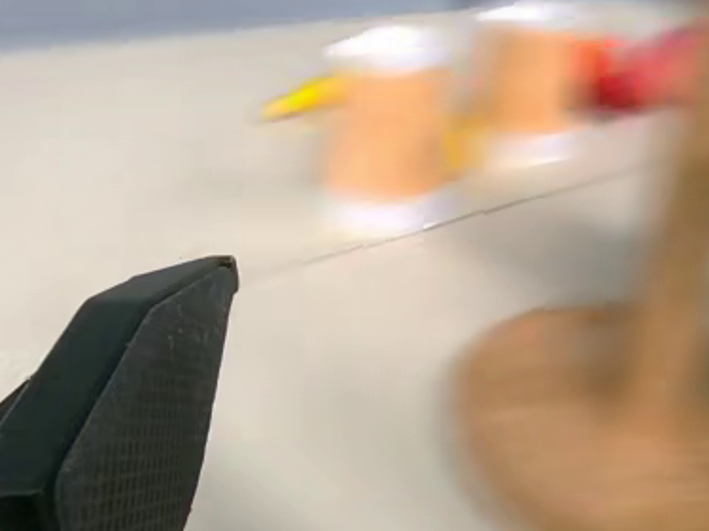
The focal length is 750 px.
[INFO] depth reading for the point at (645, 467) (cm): 22.6
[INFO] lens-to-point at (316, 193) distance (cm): 40.8
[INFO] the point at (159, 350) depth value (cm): 7.9
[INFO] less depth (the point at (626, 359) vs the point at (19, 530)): point at (19, 530)
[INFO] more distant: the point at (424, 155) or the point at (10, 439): point at (424, 155)
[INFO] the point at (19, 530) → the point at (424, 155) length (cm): 31.5
